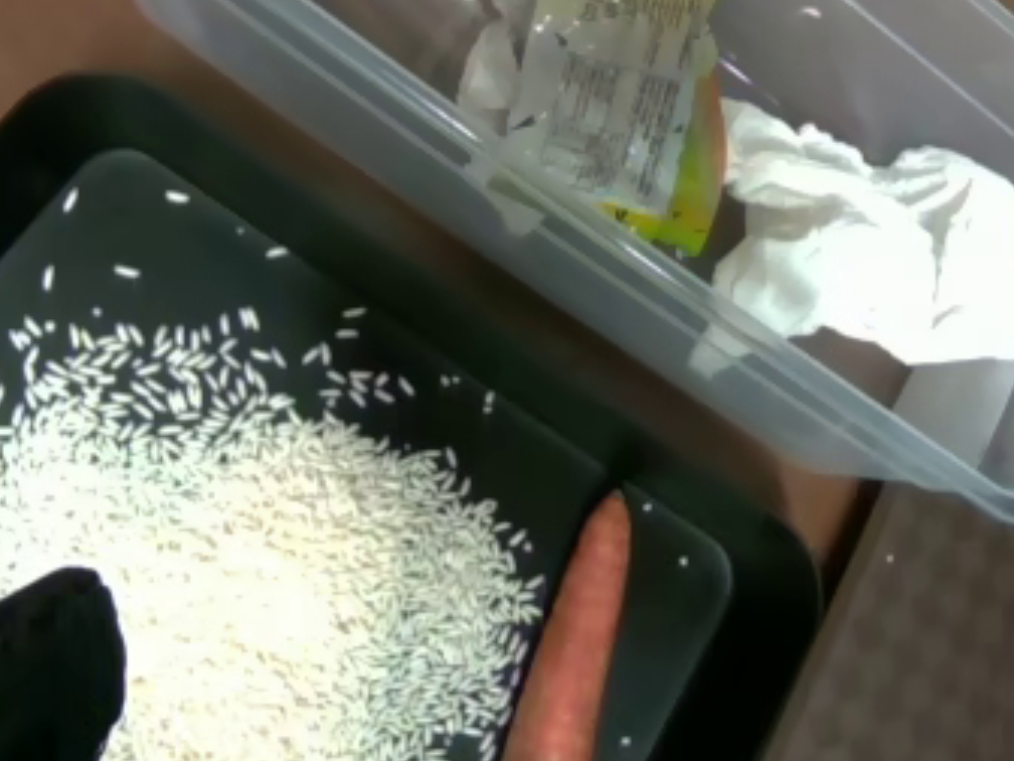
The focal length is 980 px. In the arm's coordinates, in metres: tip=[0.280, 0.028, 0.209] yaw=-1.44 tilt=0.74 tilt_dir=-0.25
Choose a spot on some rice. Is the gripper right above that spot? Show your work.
Rice: pixel (233, 542)
Where the gripper would land: (338, 528)
Gap right in the picture ~ -0.029 m
Gap up in the picture ~ -0.003 m
Picture right, in the arm's axes = (cos(yaw), sin(yaw)) = (cos(-1.44), sin(-1.44)) = (0.130, -0.991)
Picture up, in the arm's axes = (-sin(yaw), cos(yaw)) = (0.991, 0.130)
Move = gap right * picture right + gap up * picture up = -0.029 * (0.130, -0.991) + (-0.003) * (0.991, 0.130) = (-0.007, 0.028) m
Target = tip + move = (0.280, 0.028) + (-0.007, 0.028) = (0.273, 0.056) m
Distance to move = sqrt((-0.007)**2 + 0.028**2) = 0.029 m
Lined up (within 0.02 m)? 0.029 >= 0.02, so no
